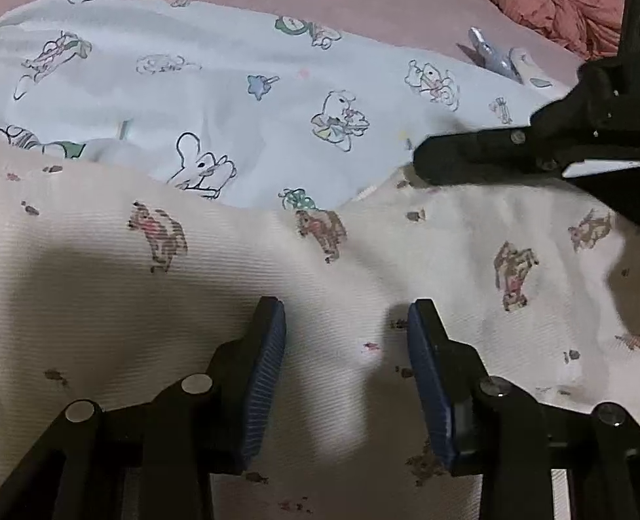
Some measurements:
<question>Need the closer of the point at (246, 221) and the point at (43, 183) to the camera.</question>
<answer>The point at (43, 183)</answer>
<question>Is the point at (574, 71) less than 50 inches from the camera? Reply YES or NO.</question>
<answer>YES</answer>
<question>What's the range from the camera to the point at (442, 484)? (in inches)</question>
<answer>4 inches</answer>
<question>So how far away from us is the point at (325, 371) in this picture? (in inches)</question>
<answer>5 inches</answer>
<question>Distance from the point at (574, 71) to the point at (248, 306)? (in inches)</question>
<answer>31 inches</answer>
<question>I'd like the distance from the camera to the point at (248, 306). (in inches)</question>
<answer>5 inches</answer>
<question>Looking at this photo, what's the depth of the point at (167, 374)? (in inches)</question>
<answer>4 inches</answer>
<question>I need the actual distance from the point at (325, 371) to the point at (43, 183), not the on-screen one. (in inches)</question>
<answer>4 inches</answer>
